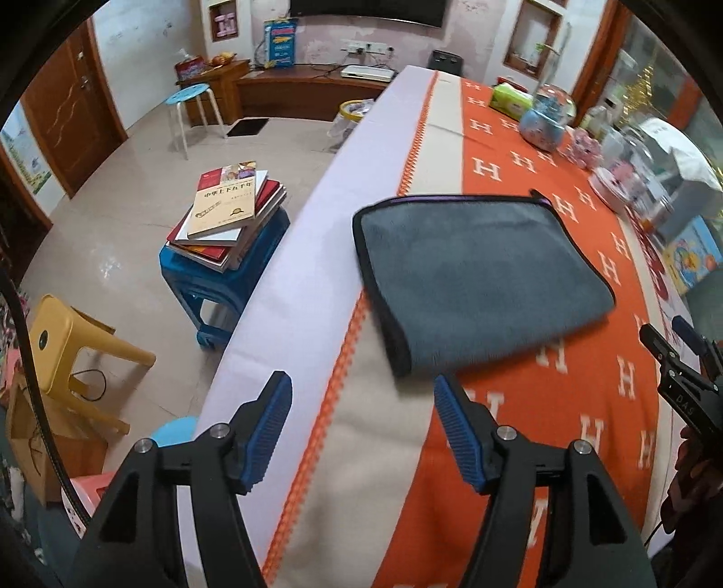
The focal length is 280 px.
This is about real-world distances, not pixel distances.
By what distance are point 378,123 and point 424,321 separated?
363mm

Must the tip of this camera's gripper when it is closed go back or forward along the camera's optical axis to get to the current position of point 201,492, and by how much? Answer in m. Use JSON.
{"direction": "back", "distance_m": 0.082}

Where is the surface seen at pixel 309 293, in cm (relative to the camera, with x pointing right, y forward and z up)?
(-4.3, 23.7, 1.1)

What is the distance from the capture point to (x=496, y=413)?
199 mm

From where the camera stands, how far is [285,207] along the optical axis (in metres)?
1.28

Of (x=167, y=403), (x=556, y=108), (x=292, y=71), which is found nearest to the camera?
(x=556, y=108)

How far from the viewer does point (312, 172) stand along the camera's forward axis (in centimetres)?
142.2

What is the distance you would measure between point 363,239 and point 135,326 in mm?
1243

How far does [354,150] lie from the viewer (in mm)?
340

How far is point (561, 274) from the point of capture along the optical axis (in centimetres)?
25.2

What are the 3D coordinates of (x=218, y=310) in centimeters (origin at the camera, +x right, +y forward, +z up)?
(-53.9, 96.3, -1.7)

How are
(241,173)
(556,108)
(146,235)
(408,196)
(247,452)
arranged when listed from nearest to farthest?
1. (247,452)
2. (408,196)
3. (556,108)
4. (241,173)
5. (146,235)

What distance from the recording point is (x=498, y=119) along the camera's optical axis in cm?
47.1

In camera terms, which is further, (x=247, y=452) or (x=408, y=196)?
(x=408, y=196)

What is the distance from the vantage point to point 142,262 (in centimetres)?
109.9

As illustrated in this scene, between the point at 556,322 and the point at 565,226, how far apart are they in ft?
0.67

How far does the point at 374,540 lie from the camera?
0.15 metres

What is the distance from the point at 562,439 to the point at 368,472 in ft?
0.60

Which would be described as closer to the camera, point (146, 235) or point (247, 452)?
point (247, 452)

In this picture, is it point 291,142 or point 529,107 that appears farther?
point 291,142

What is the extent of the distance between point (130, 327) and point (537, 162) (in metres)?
1.53

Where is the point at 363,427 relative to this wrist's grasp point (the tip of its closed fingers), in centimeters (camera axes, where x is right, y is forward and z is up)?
(0.3, 6.0, -5.3)

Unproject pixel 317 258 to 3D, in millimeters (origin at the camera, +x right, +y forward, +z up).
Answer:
(-39, 253, 44)

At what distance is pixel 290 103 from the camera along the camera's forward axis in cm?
160.5

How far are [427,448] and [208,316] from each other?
98.8 cm

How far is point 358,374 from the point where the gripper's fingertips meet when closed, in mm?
79

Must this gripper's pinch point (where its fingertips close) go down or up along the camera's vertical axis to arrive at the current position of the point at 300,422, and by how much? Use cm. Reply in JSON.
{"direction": "down", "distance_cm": 5.0}
